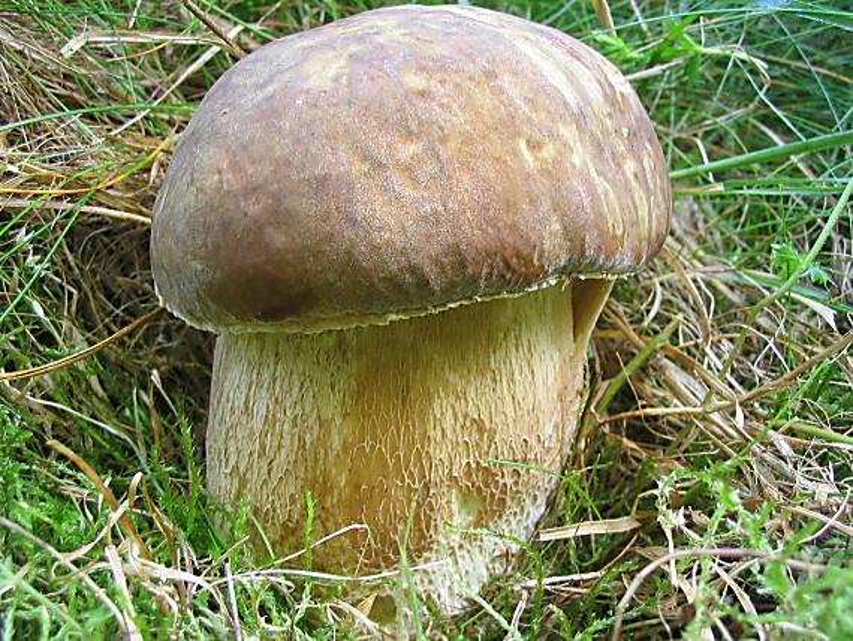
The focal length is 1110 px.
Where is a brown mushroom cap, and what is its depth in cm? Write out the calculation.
Position in the image: (403, 172)
Endpoints: (156, 217), (650, 132)
Size in the image = √((650 − 156)² + (217 − 132)²) = 501 px
Physical size ≈ 10.2 cm
Depth = focal length × physical size / size in the image = 1110 × 10.2 / 501 = 22.6 cm
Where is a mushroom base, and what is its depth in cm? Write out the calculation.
Position in the image: (407, 433)
Endpoints: (210, 478), (581, 394)
Size in the image = √((581 − 210)² + (478 − 394)²) = 380 px
Physical size ≈ 8.8 cm
Depth = focal length × physical size / size in the image = 1110 × 8.8 / 380 = 25.7 cm
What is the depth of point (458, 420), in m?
0.257
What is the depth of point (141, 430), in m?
0.296
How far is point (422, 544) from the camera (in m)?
0.257
